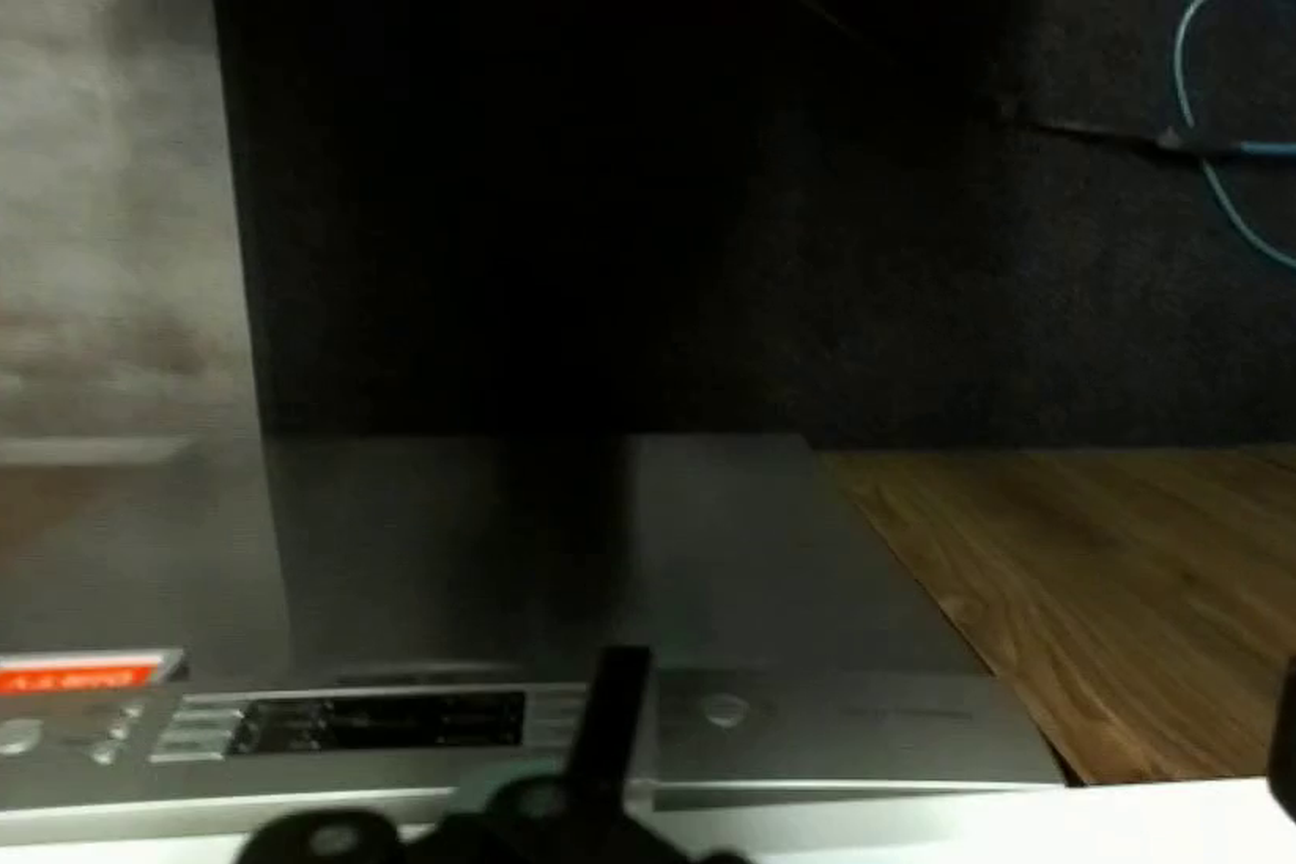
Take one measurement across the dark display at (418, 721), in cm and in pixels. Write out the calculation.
True size ≈ 12.0 cm
Edges: (239, 728), (522, 717)
Apparent size = √((522 - 239)² + (728 - 717)²) = 283 px
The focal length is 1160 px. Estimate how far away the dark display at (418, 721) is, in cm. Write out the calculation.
Depth = focal length × true size / apparent size = 1160 × 12.0 / 283 = 49.2 cm
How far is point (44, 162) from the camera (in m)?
1.06
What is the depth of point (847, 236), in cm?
109.6
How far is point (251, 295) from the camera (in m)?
1.07
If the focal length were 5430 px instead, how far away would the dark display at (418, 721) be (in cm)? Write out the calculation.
Depth = focal length × true size / apparent size = 5430 × 12.0 / 283 = 230.2 cm
